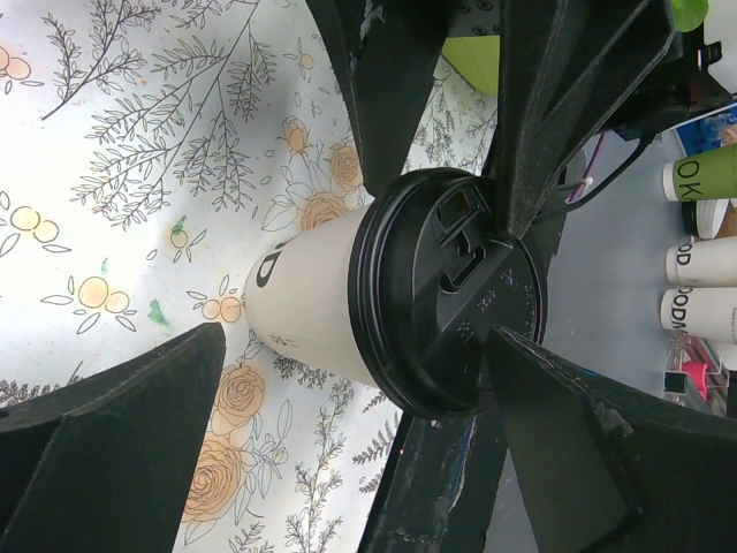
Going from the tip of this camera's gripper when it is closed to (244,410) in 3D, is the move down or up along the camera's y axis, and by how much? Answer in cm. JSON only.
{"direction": "down", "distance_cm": 4.7}

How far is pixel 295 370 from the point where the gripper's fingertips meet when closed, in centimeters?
10.8

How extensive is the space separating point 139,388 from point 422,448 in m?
0.257

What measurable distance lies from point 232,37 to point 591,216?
1.450 feet

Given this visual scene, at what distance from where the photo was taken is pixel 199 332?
13.3 centimetres

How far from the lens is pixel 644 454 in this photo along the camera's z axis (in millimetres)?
68

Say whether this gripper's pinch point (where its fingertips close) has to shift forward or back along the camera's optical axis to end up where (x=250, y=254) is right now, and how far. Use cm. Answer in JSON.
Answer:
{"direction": "forward", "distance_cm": 8.4}

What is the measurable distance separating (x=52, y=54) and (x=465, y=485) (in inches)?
14.02

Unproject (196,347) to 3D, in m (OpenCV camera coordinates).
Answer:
(-0.046, 0.019, 0.126)

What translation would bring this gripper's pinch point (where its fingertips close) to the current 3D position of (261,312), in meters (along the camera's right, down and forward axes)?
(-0.044, -0.003, 0.061)

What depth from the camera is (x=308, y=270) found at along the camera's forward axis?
171mm

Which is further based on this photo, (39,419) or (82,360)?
(82,360)

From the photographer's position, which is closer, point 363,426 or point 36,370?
point 36,370

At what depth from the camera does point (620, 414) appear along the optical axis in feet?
0.253

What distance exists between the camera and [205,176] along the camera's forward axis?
0.220 m

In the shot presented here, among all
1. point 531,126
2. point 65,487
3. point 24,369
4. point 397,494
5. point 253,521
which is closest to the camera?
point 65,487

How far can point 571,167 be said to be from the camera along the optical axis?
482mm

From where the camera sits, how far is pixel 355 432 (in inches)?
10.69

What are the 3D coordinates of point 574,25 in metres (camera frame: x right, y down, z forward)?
(0.062, -0.073, 0.128)

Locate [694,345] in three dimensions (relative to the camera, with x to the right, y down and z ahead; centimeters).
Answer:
(55.2, 10.6, 73.4)

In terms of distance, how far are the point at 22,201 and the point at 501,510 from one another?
38.4 centimetres

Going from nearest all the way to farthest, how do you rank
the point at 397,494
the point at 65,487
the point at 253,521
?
the point at 65,487 < the point at 253,521 < the point at 397,494

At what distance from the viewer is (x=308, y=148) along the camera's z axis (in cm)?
26.1

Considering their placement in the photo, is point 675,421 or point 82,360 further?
point 82,360

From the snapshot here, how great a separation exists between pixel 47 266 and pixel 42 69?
79 mm

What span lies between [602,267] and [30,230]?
1.798 ft

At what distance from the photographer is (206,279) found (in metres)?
0.217
